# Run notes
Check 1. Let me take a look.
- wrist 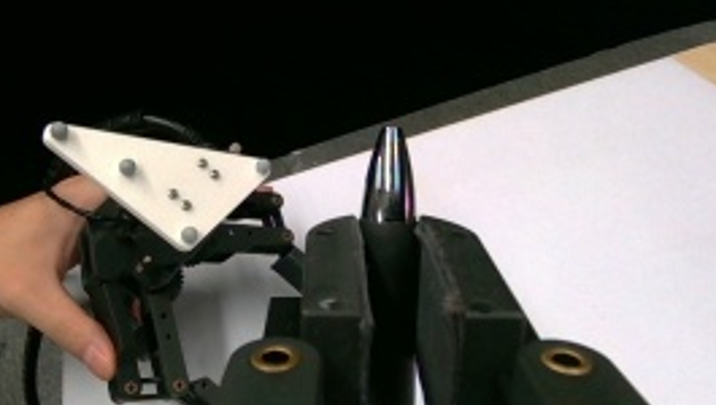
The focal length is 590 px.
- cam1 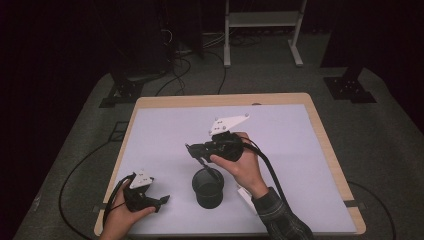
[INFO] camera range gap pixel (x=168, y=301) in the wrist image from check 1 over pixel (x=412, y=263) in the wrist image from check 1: 7.0 inches.
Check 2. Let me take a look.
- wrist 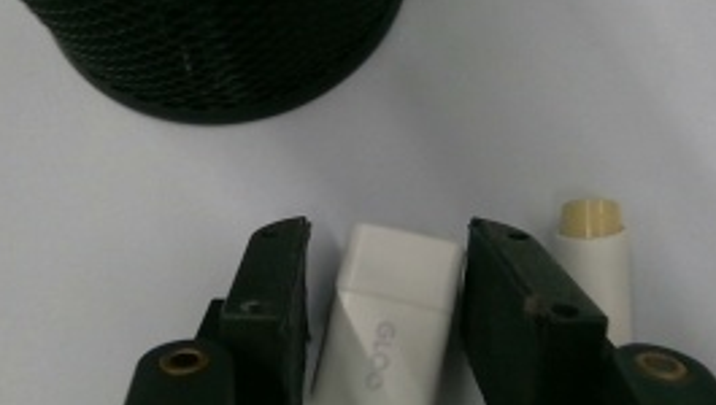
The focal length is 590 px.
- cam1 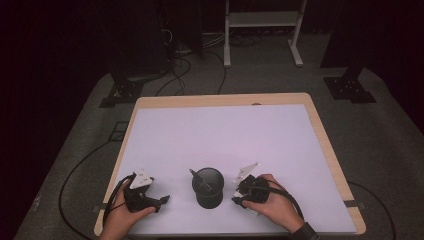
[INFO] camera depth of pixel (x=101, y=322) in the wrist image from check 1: 10.5 inches.
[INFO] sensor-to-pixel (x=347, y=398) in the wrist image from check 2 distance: 3.1 inches.
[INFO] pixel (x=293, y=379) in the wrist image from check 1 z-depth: 2.6 inches.
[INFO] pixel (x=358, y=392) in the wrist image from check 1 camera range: 3.0 inches.
